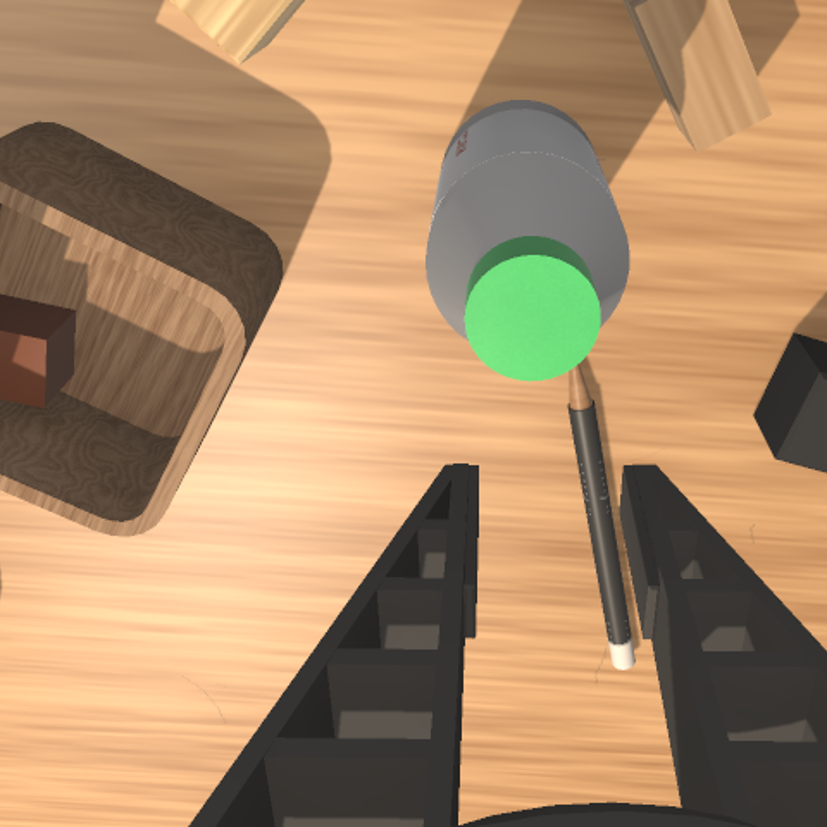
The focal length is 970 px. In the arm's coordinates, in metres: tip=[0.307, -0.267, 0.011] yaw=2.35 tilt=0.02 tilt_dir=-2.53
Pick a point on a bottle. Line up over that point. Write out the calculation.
Bottle: at (526, 240)
Where the gripper would land: (538, 368)
Offset right in the image ≈ -0.003 m
Offset up in the image ≈ 0.027 m
Image right, in the arm's axes = (cos(yaw), sin(yaw)) = (cos(2.35), sin(2.35)) = (-0.703, 0.711)
Image up, in the arm's axes = (-sin(yaw), cos(yaw)) = (-0.711, -0.703)
Move = offset right × image right + offset up × image up = -0.003 × (-0.703, 0.711) + 0.027 × (-0.711, -0.703) = (-0.017, -0.021) m
Target = tip + move = (0.307, -0.267) + (-0.017, -0.021) = (0.290, -0.288) m
Distance to move = √((-0.017)² + (-0.021)²) = 0.027 m
Lined up to begin with (within 0.02 m)? 0.027 ≥ 0.02, so no
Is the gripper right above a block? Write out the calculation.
Block: at (700, 66)
Where the gripper would land: (538, 368)
Offset right in the image ≈ 0.046 m
Offset up in the image ≈ 0.053 m
Image right, in the arm's axes = (cos(yaw), sin(yaw)) = (cos(2.35), sin(2.35)) = (-0.703, 0.711)
Image up, in the arm's axes = (-sin(yaw), cos(yaw)) = (-0.711, -0.703)
Move = offset right × image right + offset up × image up = 0.046 × (-0.703, 0.711) + 0.053 × (-0.711, -0.703) = (-0.070, -0.005) m
Target = tip + move = (0.307, -0.267) + (-0.070, -0.005) = (0.237, -0.272) m
Distance to move = √((-0.070)² + (-0.005)²) = 0.070 m
Lined up (within 0.02 m)? 0.070 ≥ 0.02, so no
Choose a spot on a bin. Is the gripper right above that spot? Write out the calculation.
Bin: at (118, 321)
Where the gripper would land: (538, 368)
Offset right in the image ≈ -0.140 m
Offset up in the image ≈ -0.036 m (measured parallel to the ground, though from here the point appears above the landing spot)
Image right, in the arm's axes = (cos(yaw), sin(yaw)) = (cos(2.35), sin(2.35)) = (-0.703, 0.711)
Image up, in the arm's axes = (-sin(yaw), cos(yaw)) = (-0.711, -0.703)
Move = offset right × image right + offset up × image up = -0.140 × (-0.703, 0.711) + (-0.036) × (-0.711, -0.703) = (0.124, -0.074) m
Target = tip + move = (0.307, -0.267) + (0.124, -0.074) = (0.431, -0.341) m
Distance to move = √(0.124² + (-0.074)²) = 0.144 m
Lined up (within 0.02 m)? 0.144 ≥ 0.02, so no
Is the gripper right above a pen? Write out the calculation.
Pen: at (600, 521)
Where the gripper would land: (538, 368)
Offset right in the image ≈ 0.030 m
Offset up in the image ≈ -0.114 m
Image right, in the arm's axes = (cos(yaw), sin(yaw)) = (cos(2.35), sin(2.35)) = (-0.703, 0.711)
Image up, in the arm's axes = (-sin(yaw), cos(yaw)) = (-0.711, -0.703)
Move = offset right × image right + offset up × image up = 0.030 × (-0.703, 0.711) + (-0.114) × (-0.711, -0.703) = (0.060, 0.101) m
Target = tip + move = (0.307, -0.267) + (0.060, 0.101) = (0.367, -0.166) m
Distance to move = √(0.060² + 0.101²) = 0.117 m
Lined up (within 0.02 m)? 0.117 ≥ 0.02, so no
